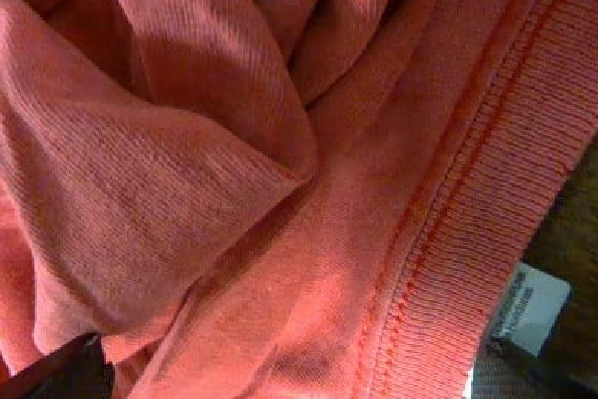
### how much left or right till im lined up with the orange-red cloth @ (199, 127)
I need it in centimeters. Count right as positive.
-1.4

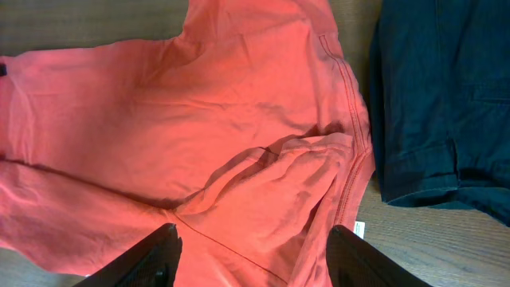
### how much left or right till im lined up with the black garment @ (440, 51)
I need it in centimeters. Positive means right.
17.0

